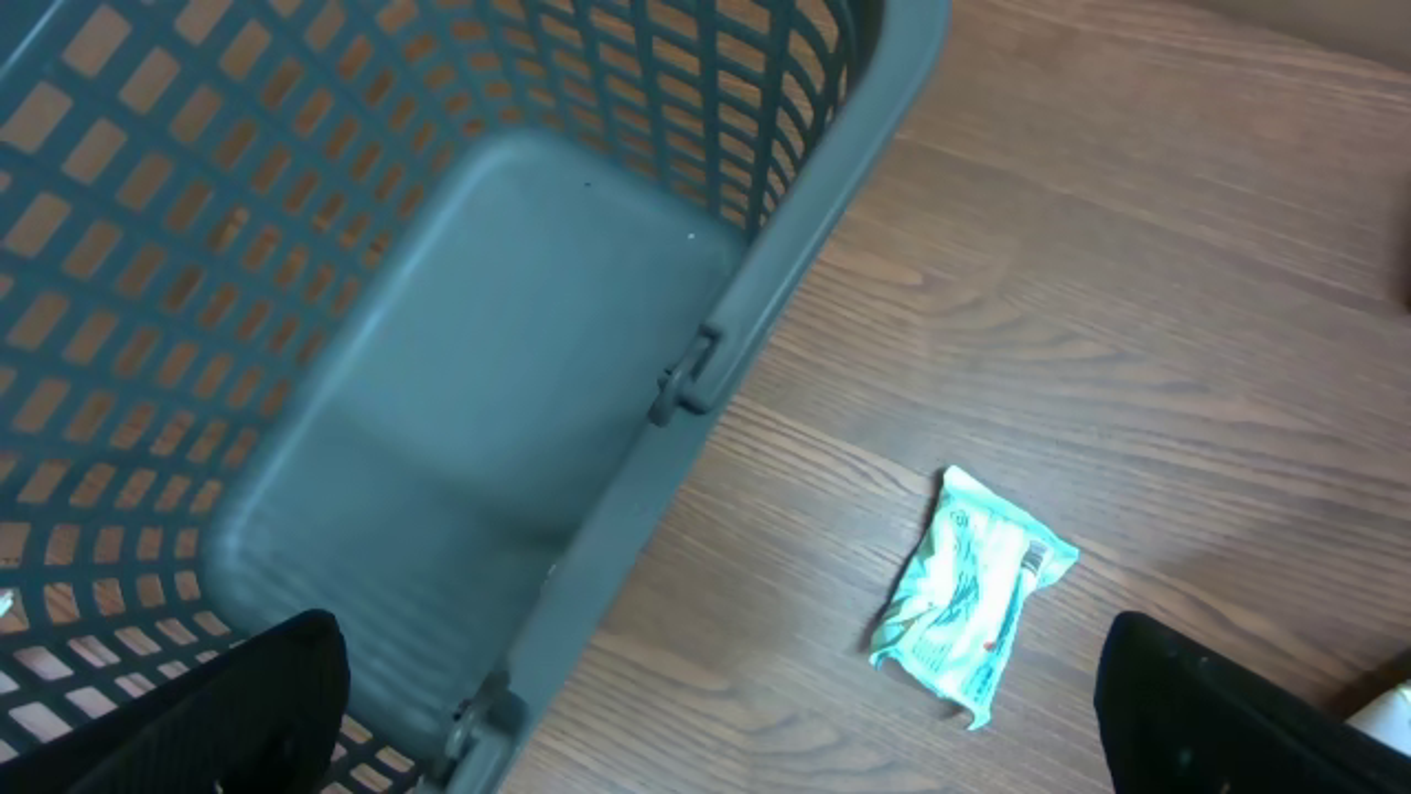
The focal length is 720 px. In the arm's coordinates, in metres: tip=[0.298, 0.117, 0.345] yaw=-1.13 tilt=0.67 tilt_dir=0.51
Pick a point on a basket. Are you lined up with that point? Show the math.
Basket: at (413, 234)
Going straight down, the gripper lands at: (737, 576)
Gap right in the picture ≈ -0.212 m
Gap up in the picture ≈ 0.215 m
Picture right, in the arm's axes = (cos(yaw), sin(yaw)) = (cos(-1.13), sin(-1.13)) = (0.427, -0.904)
Picture up, in the arm's axes = (-sin(yaw), cos(yaw)) = (0.904, 0.427)
Move = gap right × picture right + gap up × picture up = -0.212 × (0.427, -0.904) + 0.215 × (0.904, 0.427) = (0.104, 0.283) m
Goal = tip + move = (0.298, 0.117) + (0.104, 0.283) = (0.402, 0.400) m
Distance to move = √(0.104² + 0.283²) = 0.302 m
Lined up (within 0.02 m)? 0.302 ≥ 0.02, so no
